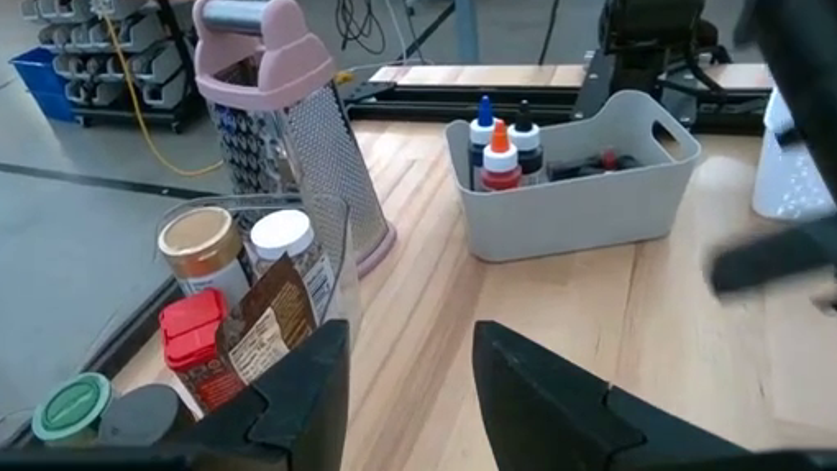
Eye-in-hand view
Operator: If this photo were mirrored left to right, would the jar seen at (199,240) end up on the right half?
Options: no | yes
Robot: yes
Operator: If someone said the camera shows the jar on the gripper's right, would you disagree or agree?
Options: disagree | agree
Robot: disagree
